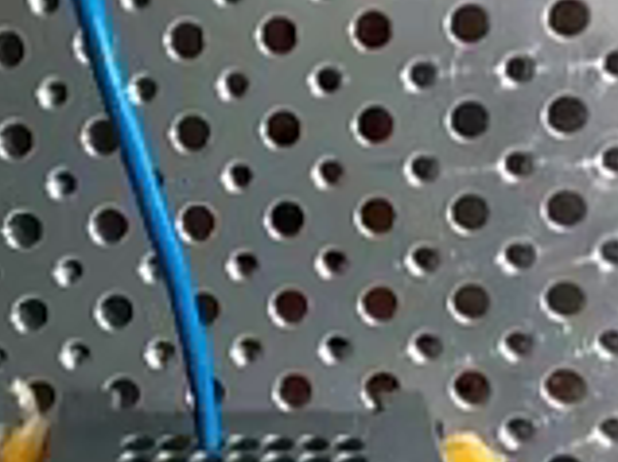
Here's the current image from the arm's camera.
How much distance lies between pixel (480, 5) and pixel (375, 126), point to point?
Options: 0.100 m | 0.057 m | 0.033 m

0.033 m

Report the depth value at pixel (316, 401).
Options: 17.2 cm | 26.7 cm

26.7 cm

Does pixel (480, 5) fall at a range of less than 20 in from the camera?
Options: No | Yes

Yes

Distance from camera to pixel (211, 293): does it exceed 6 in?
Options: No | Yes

Yes

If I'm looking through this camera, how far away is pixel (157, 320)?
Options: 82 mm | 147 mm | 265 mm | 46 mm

265 mm

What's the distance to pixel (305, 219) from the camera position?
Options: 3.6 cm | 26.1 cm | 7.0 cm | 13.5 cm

26.1 cm

